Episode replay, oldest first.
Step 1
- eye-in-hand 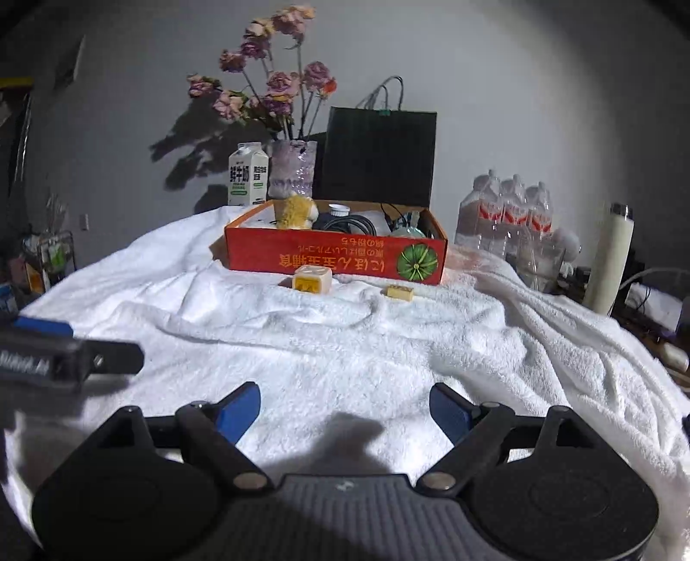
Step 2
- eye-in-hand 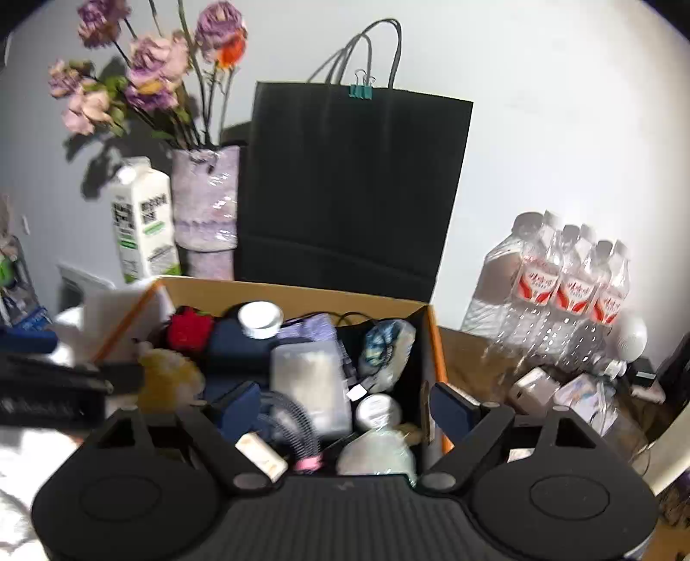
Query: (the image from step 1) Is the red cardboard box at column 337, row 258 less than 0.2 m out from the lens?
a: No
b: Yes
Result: a: No
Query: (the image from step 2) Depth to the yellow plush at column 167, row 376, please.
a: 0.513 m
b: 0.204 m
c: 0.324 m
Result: b: 0.204 m
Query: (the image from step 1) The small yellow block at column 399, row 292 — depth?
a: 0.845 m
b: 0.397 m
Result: b: 0.397 m
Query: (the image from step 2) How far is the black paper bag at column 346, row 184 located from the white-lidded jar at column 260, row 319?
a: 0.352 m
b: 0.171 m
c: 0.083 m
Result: b: 0.171 m
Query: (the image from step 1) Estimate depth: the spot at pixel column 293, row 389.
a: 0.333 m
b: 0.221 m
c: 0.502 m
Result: b: 0.221 m
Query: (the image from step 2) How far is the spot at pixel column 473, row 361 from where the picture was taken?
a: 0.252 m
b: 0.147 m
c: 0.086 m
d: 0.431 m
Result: d: 0.431 m
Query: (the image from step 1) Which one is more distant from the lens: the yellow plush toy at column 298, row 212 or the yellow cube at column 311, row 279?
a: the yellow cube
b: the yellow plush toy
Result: b: the yellow plush toy
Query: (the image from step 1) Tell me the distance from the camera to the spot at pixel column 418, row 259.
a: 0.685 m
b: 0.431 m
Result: b: 0.431 m
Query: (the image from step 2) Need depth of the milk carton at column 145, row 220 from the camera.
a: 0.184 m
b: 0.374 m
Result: b: 0.374 m
